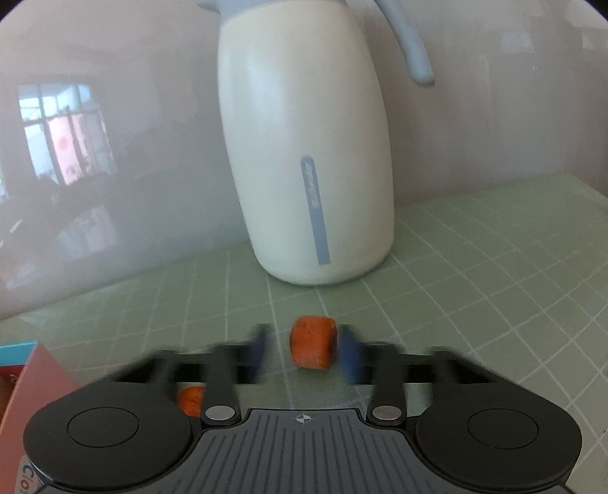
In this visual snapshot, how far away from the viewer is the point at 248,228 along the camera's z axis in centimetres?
23.9

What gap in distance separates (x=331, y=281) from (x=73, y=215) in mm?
324

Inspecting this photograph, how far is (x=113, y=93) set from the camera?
0.215m

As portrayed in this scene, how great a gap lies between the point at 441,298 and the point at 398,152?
0.195 metres

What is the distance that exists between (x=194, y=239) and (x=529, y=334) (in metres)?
0.339

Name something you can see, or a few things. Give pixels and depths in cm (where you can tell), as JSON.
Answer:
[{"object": "grey-blue vertical strip", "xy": [315, 209], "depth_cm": 18.7}, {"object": "orange fruit", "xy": [313, 346], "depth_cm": 15.0}, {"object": "grey-blue lid", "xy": [244, 5]}]

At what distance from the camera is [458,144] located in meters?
0.310

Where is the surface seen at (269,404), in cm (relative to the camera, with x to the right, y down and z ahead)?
(-2.0, 8.2, 15.0)

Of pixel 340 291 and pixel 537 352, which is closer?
pixel 537 352

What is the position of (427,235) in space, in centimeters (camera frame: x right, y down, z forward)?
(12.4, -2.8, 26.6)

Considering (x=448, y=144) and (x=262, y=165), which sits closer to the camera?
(x=262, y=165)

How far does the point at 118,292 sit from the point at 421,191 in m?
0.393

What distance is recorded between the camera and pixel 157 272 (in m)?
0.306

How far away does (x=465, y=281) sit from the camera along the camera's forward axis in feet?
0.658

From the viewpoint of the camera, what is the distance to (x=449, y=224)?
0.276 metres

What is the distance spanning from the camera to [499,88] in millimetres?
274

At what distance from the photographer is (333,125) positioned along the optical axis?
0.546 ft

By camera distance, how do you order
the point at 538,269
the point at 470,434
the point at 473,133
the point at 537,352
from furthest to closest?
the point at 473,133
the point at 538,269
the point at 537,352
the point at 470,434
